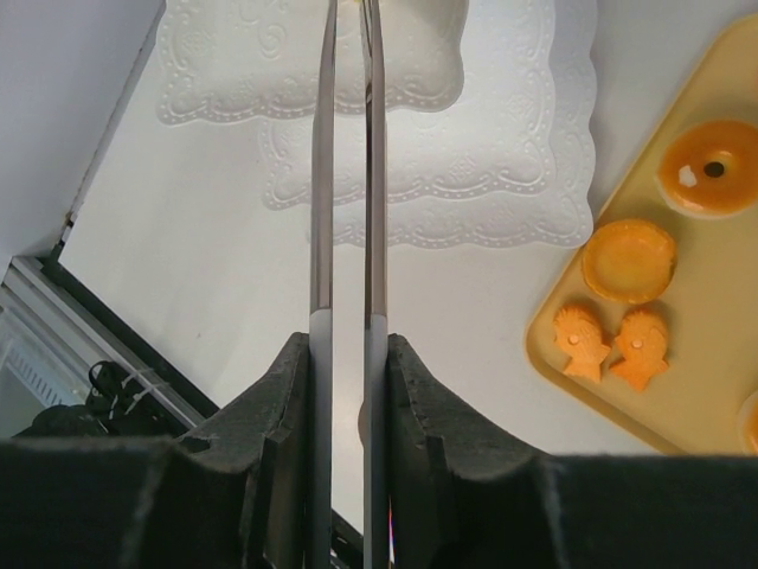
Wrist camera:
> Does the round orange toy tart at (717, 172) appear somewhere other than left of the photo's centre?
Yes.
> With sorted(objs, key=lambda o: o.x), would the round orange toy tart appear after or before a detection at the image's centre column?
After.
